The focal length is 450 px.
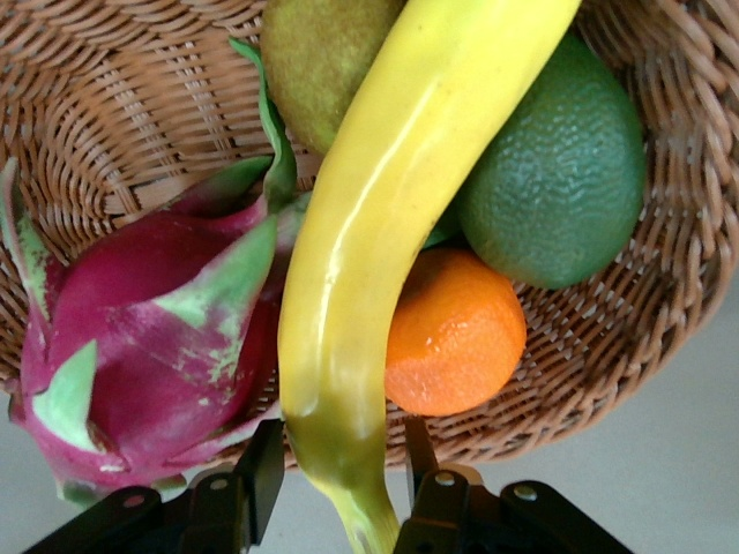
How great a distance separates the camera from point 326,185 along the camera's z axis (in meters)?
0.113

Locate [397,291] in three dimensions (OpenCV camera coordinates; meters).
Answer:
(0.007, 0.003, 0.122)

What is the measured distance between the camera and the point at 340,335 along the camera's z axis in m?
0.117

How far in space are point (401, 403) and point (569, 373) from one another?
73 mm

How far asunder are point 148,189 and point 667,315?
0.771ft

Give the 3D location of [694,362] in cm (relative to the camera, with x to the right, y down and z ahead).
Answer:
(17.5, 4.6, 24.0)

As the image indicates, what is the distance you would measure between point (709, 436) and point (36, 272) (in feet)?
1.142

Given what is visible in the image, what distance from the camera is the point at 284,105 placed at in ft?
0.494

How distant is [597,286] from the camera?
0.185m

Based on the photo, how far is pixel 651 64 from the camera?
0.436 feet

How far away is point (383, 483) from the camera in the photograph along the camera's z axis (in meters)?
0.140

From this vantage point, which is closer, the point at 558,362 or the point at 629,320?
the point at 629,320

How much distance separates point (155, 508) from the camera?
10.6 centimetres

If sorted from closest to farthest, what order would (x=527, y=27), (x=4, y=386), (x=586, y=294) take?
(x=527, y=27), (x=586, y=294), (x=4, y=386)

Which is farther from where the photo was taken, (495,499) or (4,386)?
(4,386)

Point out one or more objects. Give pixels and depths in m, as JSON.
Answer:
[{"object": "green citrus", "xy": [555, 186], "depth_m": 0.131}, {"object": "banana", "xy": [370, 277], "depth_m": 0.113}, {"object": "brownish-green pear", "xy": [318, 58], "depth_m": 0.138}, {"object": "pink dragon fruit", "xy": [139, 335], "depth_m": 0.152}]

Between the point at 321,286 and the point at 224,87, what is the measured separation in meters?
0.130

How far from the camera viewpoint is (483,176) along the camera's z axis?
0.462 feet
